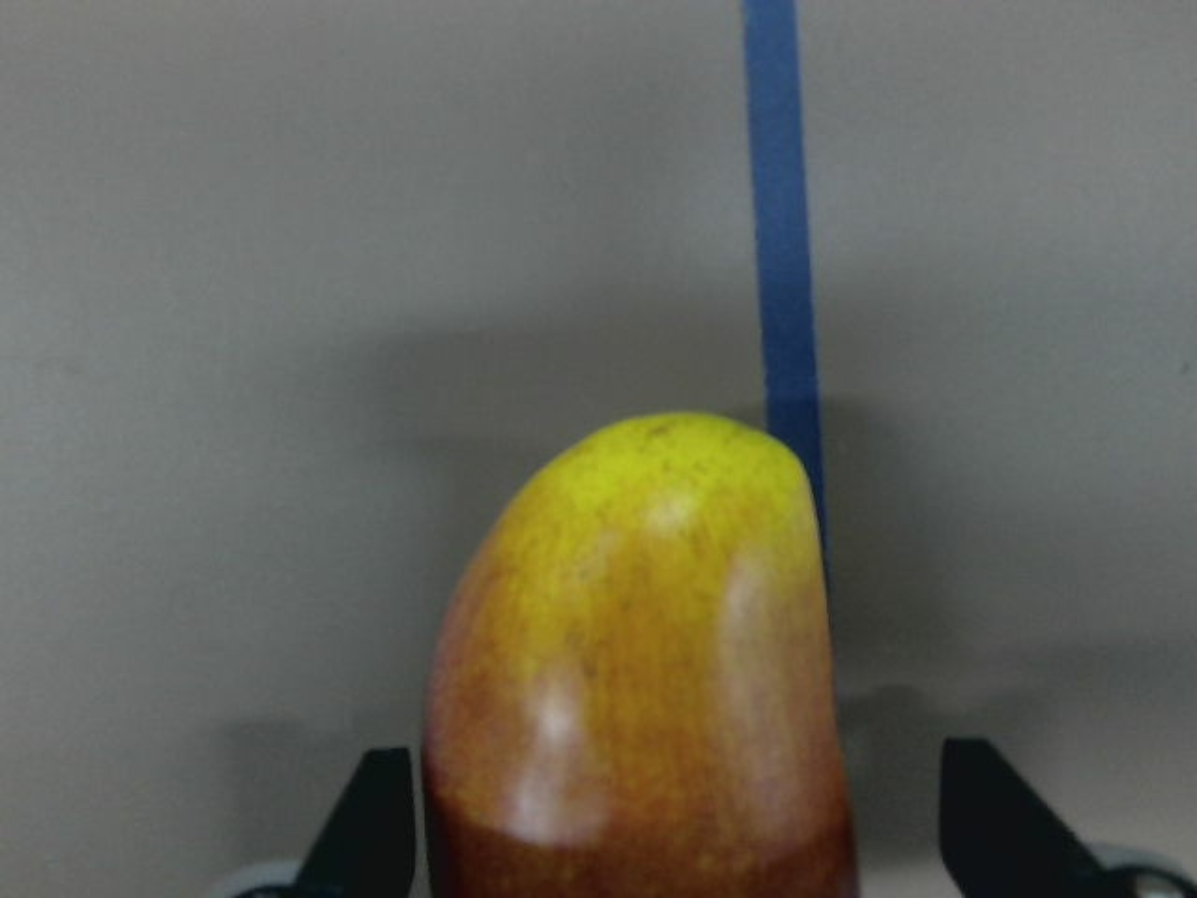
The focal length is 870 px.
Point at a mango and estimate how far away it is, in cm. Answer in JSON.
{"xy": [636, 637], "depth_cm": 10.6}
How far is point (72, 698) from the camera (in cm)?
15.8
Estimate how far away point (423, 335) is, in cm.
15.8
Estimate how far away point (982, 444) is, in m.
0.166
